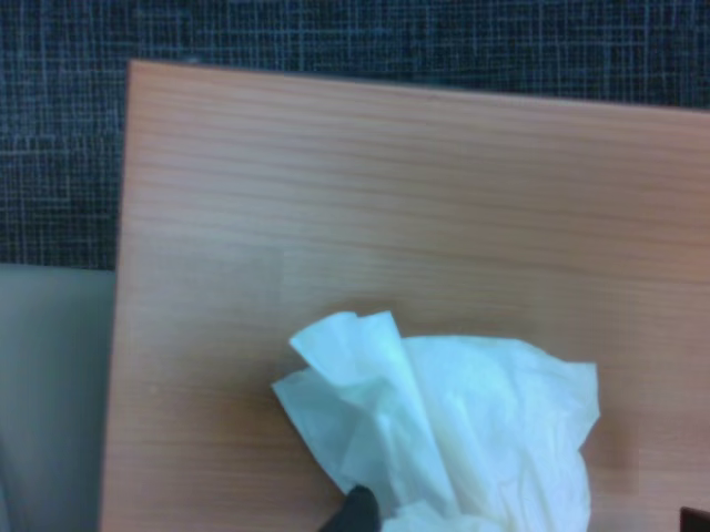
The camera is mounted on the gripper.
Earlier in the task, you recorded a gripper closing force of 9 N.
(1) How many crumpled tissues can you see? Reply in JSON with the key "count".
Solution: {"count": 1}
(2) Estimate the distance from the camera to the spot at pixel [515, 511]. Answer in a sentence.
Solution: The camera sees the spot at pixel [515, 511] at a depth of 11.9 centimeters.
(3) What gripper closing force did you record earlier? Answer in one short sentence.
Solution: I recorded a gripper closing force of 9 N.
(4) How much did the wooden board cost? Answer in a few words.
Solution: Can't tell from the photo.
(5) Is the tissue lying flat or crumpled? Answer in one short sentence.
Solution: The tissue is crumpled.
